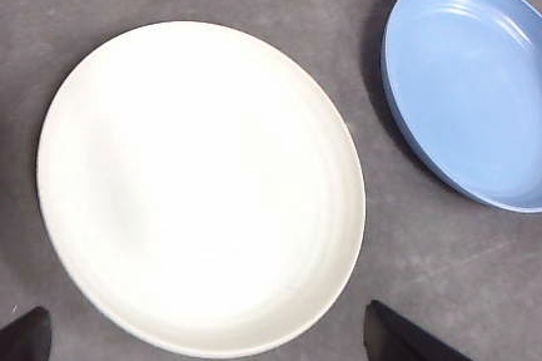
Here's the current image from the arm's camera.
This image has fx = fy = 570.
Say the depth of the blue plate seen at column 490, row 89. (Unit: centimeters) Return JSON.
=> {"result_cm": 46.8}
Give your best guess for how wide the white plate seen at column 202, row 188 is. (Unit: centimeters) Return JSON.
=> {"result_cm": 20.1}
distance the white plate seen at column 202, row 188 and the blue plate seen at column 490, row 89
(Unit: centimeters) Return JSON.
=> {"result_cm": 27.4}
